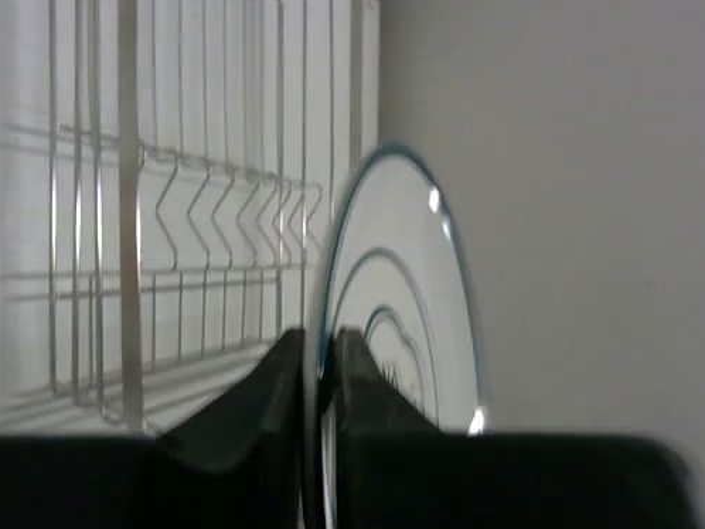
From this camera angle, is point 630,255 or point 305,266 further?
point 630,255

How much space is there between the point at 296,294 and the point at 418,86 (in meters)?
0.485

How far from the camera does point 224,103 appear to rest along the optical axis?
0.511m

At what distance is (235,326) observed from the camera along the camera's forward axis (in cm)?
52.2

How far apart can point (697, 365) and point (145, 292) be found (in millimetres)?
722

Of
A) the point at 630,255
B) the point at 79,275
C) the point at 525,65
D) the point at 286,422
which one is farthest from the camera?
the point at 525,65

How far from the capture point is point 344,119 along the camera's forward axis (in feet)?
2.473

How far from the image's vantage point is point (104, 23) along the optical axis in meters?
0.389

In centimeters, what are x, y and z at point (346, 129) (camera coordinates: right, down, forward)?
(-0.9, -18.6, 75.9)

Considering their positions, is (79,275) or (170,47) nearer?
(79,275)

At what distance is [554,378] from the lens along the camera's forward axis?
2.750ft

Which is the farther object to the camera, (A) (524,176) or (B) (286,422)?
(A) (524,176)

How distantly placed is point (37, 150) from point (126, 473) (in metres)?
0.368

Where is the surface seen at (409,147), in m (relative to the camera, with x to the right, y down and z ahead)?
(0.096, -0.199, 0.943)

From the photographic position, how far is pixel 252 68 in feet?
1.815

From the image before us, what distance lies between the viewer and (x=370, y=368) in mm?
110

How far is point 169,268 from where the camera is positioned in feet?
1.456

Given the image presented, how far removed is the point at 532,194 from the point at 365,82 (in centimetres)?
30.8

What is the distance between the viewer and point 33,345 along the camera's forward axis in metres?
0.340

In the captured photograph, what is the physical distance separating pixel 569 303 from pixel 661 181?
0.210 meters

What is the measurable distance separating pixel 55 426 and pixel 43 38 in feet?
0.824

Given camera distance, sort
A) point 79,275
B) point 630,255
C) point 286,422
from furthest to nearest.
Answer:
point 630,255
point 79,275
point 286,422

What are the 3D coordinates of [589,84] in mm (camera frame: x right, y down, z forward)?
(346, -264, 813)
